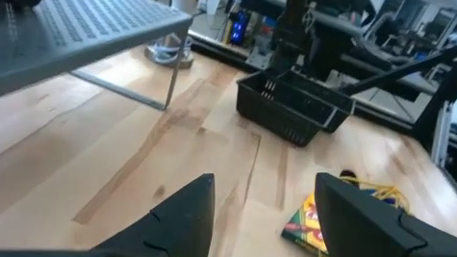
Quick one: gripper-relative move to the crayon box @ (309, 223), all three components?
Right: 0.061 meters, then down: 0.143 meters, then forward: 0.171 meters
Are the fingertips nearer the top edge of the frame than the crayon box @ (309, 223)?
Yes
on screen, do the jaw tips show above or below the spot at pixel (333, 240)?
Above
